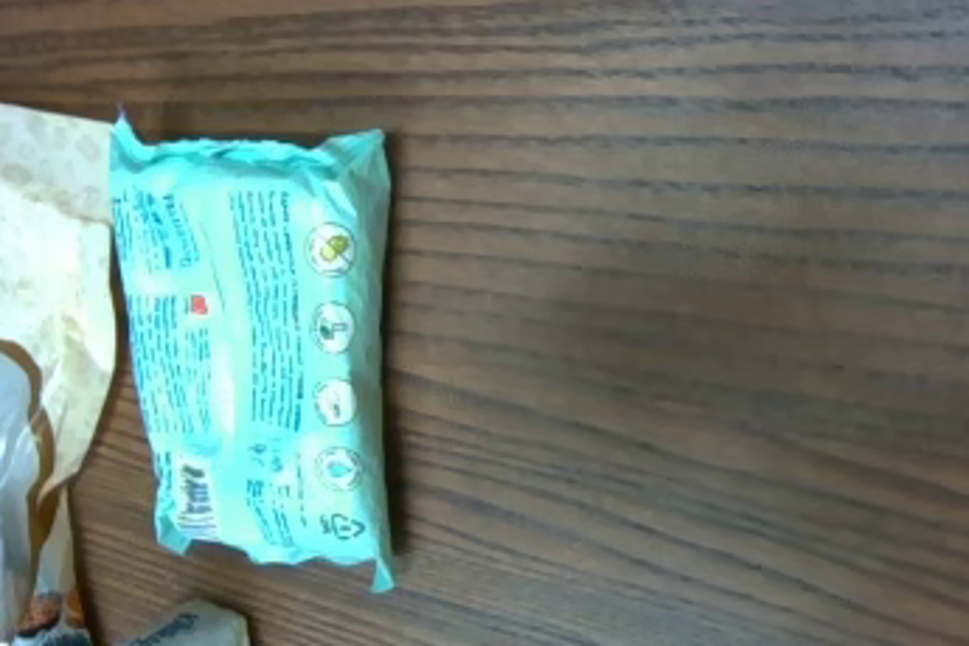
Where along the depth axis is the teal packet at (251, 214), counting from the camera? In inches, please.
Roughly 8.9 in from the viewpoint.

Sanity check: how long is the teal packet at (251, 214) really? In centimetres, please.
11.5 cm, roughly.

